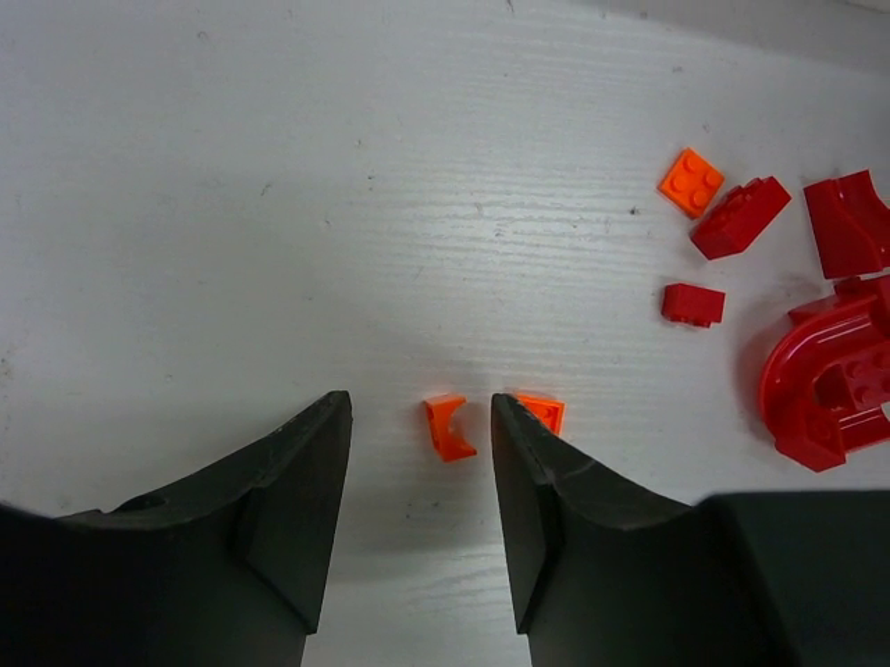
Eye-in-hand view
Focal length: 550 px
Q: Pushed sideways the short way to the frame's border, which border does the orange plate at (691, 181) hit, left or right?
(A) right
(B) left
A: A
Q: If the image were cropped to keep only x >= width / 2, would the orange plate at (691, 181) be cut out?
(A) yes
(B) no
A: B
